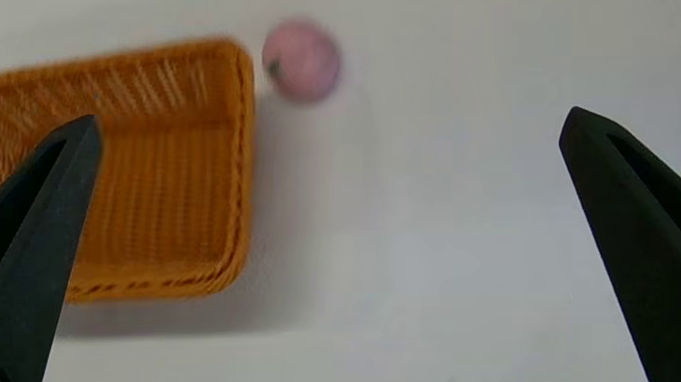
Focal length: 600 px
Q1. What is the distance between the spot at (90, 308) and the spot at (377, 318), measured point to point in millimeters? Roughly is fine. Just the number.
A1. 240

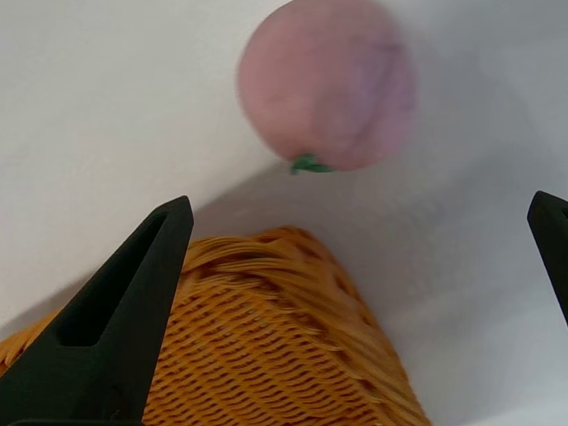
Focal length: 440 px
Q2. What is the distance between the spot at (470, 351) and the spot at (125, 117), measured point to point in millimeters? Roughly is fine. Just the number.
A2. 252

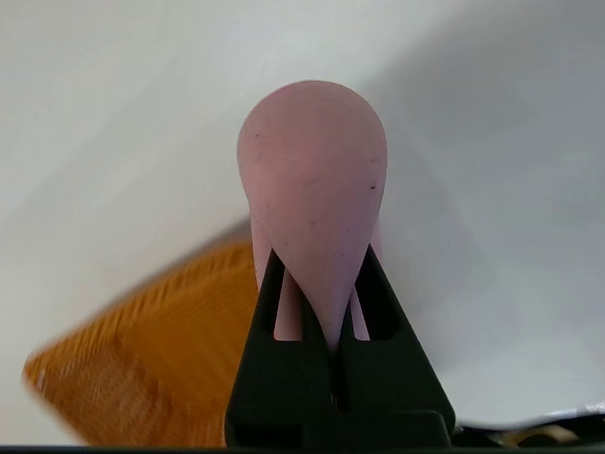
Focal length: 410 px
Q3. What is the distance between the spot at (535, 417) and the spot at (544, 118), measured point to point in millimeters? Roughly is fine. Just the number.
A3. 254

